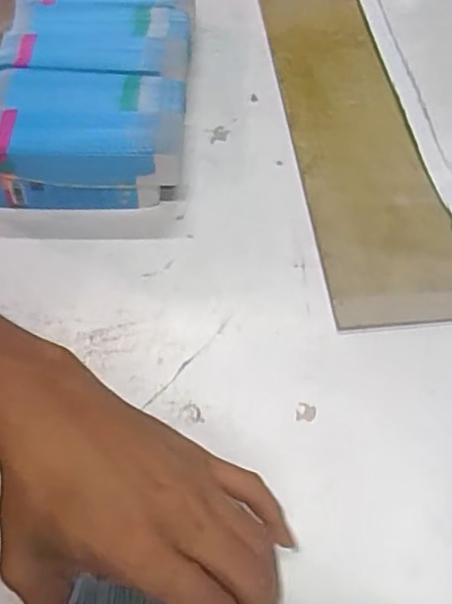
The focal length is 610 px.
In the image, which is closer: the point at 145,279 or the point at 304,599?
the point at 304,599

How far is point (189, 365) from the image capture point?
1.367 ft

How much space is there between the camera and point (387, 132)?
0.534 m

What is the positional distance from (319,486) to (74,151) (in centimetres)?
28.7

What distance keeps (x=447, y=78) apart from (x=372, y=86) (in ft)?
0.226

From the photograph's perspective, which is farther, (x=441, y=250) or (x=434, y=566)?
(x=441, y=250)

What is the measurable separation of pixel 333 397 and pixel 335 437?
0.088 feet

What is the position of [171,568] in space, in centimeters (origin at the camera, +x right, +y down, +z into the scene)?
(-2.2, 10.8, 25.2)

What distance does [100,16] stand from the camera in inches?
20.65

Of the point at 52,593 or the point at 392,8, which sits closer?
the point at 52,593

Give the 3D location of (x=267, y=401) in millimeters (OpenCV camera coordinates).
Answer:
(28, 66, 405)

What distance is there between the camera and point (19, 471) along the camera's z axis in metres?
0.271

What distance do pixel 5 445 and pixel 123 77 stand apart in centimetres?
32.0

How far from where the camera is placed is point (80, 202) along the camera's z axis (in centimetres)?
47.9

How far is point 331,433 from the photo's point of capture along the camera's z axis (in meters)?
0.395

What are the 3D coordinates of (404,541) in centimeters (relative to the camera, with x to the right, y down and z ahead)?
(10.6, 14.2, 36.1)

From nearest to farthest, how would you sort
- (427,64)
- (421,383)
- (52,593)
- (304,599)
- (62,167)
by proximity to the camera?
(52,593), (304,599), (421,383), (62,167), (427,64)

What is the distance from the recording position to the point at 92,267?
45.9 cm

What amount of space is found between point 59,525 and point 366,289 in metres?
0.278

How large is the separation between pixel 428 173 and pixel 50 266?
0.317 m

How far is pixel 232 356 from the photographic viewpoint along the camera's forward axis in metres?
0.422

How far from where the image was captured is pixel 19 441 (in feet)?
0.891

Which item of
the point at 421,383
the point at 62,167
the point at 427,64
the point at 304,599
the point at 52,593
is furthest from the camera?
the point at 427,64
